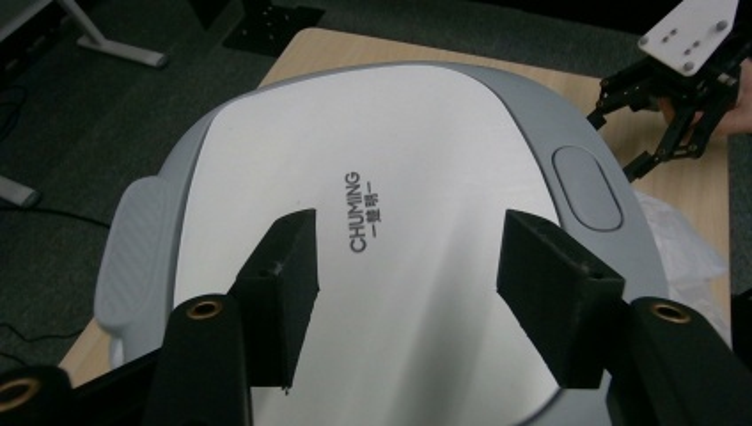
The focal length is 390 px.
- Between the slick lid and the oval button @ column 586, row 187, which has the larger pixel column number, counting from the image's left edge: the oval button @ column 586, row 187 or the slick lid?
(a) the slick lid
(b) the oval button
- b
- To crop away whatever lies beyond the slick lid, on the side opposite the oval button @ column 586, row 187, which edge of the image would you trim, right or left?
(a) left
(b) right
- a
